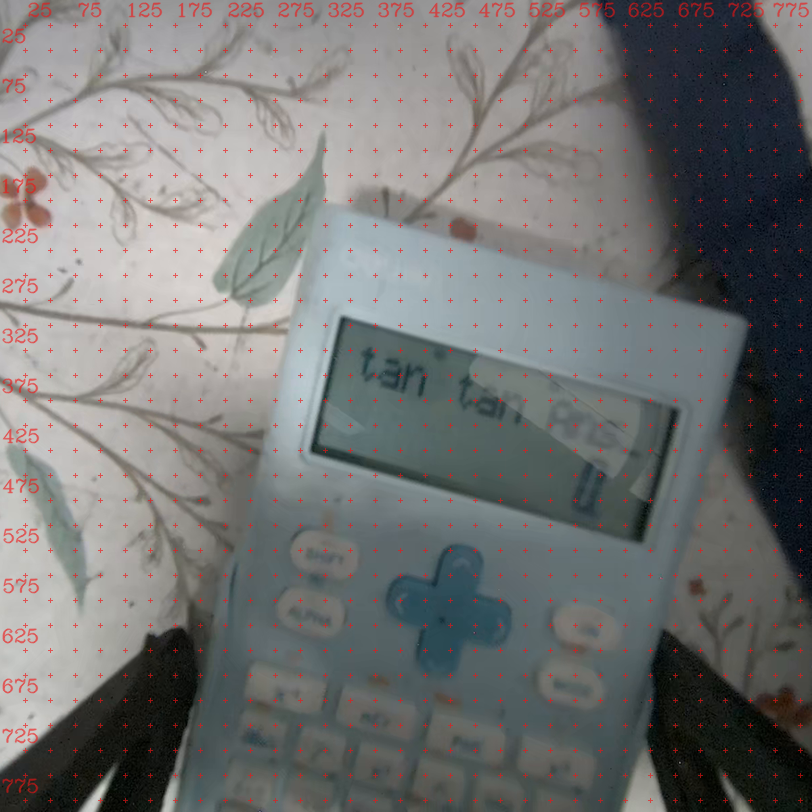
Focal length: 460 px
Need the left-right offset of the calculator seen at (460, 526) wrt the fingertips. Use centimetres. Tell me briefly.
0.8 cm right or so.
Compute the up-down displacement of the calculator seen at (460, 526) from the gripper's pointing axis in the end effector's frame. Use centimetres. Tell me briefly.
Shift 3.3 cm up to line up.
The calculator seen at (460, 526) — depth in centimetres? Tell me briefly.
Approximately 7.8 cm.
